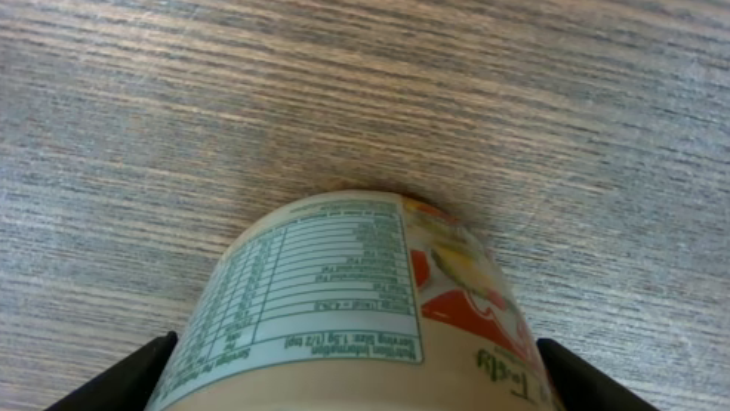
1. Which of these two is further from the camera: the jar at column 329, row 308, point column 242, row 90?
point column 242, row 90
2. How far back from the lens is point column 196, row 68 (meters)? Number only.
0.089
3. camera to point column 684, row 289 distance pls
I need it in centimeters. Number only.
11.2
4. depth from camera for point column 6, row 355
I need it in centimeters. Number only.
12.2
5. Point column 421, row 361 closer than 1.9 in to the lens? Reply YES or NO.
NO
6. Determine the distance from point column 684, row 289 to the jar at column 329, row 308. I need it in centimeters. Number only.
8.9
